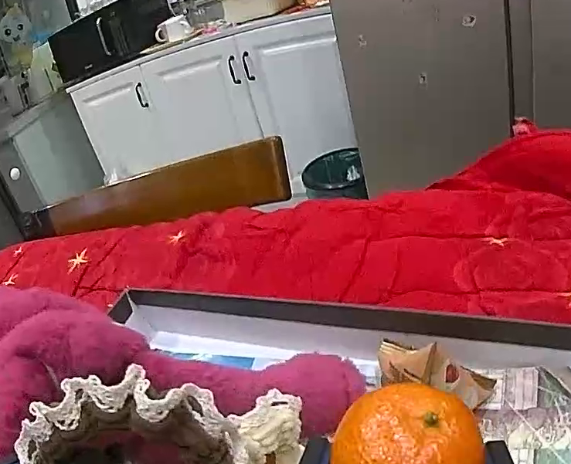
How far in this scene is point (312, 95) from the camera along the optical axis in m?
1.59

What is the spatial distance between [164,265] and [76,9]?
219.1cm

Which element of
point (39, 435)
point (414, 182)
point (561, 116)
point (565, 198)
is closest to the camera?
point (39, 435)

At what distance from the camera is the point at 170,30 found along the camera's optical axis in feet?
5.65

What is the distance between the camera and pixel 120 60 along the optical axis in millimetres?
1764

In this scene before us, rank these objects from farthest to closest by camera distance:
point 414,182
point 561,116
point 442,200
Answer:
point 414,182 > point 561,116 > point 442,200

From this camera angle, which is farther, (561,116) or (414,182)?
(414,182)

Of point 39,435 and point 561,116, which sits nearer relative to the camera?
point 39,435

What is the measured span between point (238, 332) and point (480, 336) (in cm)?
13.7

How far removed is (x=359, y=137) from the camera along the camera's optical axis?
3.862 ft

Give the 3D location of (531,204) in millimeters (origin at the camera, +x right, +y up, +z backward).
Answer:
(170, 25, -301)

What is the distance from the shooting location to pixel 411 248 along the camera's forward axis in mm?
312

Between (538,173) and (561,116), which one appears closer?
(538,173)

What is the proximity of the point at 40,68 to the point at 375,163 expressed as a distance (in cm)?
175.8

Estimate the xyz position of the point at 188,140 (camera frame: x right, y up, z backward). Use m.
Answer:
(-0.398, 0.372, -1.862)

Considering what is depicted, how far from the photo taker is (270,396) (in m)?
0.17

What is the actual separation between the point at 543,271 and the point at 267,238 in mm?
203

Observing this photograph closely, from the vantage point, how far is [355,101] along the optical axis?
1.12 m

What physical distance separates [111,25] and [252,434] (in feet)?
6.20

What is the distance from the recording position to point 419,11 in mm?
939

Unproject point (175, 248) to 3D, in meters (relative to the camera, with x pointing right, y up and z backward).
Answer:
(-0.094, -0.011, -0.398)

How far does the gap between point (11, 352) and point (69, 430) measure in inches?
2.63

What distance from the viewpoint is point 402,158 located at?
45.93 inches
